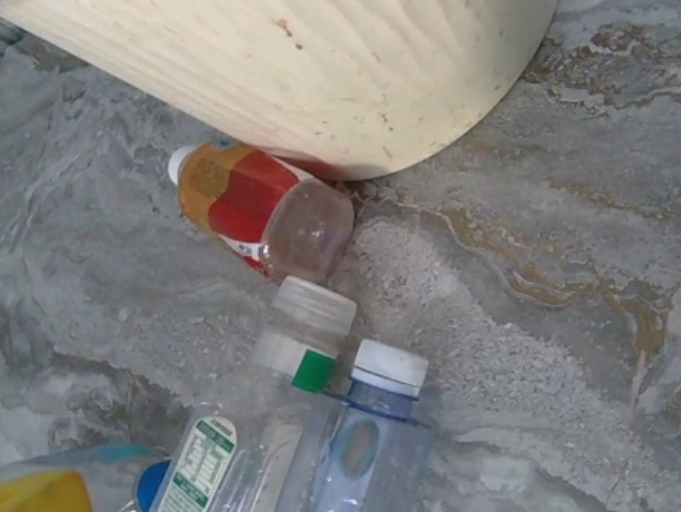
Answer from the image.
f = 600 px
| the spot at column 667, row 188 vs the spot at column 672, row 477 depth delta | 0.03m |
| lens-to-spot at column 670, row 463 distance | 0.21m |
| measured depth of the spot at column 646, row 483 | 0.22m |
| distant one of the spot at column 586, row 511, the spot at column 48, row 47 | the spot at column 48, row 47 |
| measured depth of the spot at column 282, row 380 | 0.28m |
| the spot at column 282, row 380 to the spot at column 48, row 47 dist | 0.57m |
